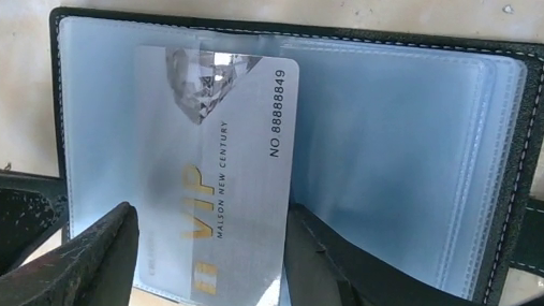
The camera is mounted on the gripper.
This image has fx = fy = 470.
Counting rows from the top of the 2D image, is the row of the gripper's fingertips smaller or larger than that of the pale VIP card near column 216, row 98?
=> Larger
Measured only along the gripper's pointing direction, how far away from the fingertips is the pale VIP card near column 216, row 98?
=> About 20 mm
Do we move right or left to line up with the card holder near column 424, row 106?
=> Right
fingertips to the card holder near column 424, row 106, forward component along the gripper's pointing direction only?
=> About 8 mm
